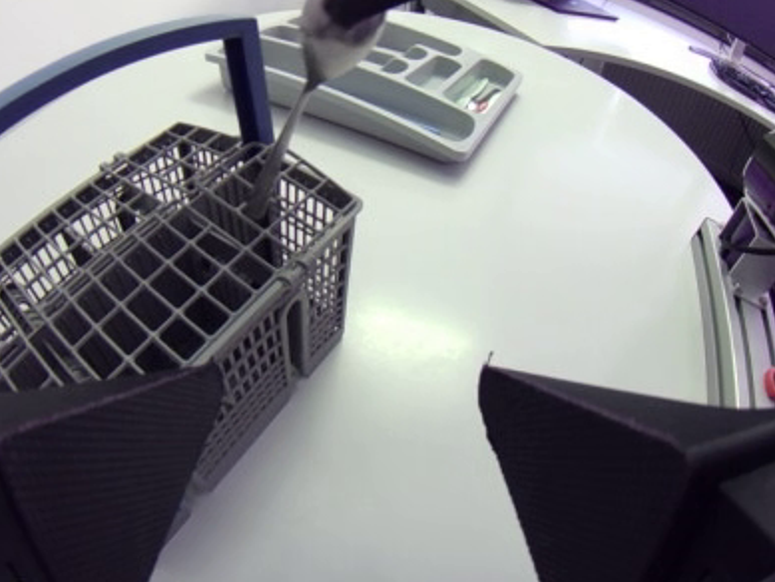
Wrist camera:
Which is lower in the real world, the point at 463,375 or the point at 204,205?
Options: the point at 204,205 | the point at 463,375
the point at 463,375
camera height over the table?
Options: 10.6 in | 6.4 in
10.6 in
